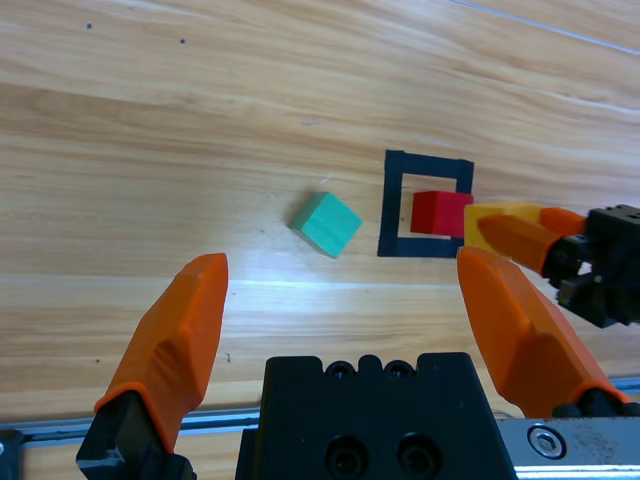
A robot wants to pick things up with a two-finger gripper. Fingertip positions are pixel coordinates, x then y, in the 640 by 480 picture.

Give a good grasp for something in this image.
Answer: [[313, 262], [329, 185]]

